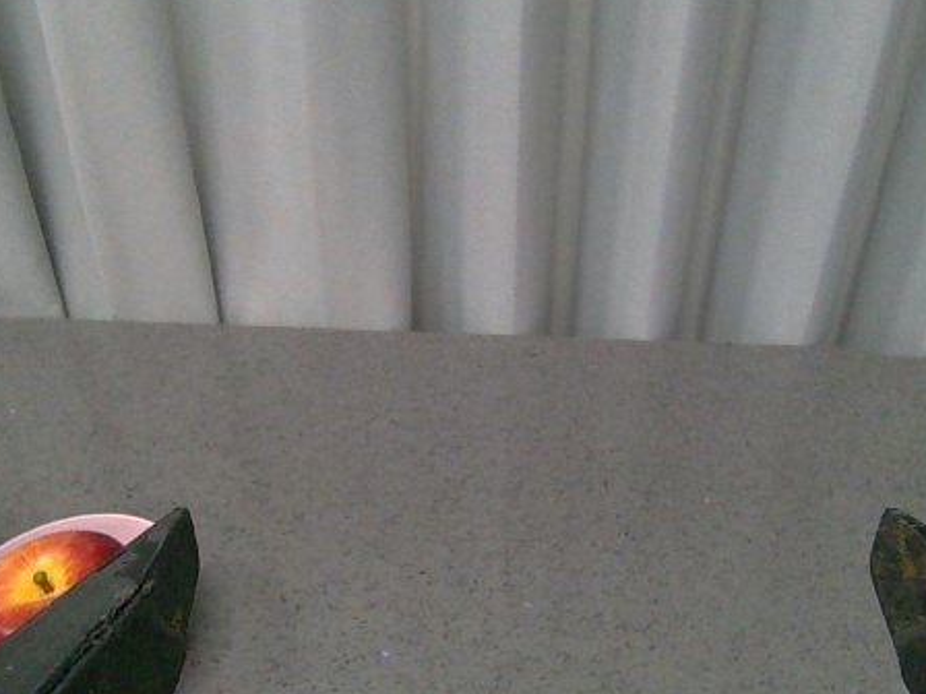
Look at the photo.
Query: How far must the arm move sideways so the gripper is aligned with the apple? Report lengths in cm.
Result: Left 21.2 centimeters.
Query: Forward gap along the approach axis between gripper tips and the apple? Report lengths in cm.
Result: Approx. 22.5 centimeters.
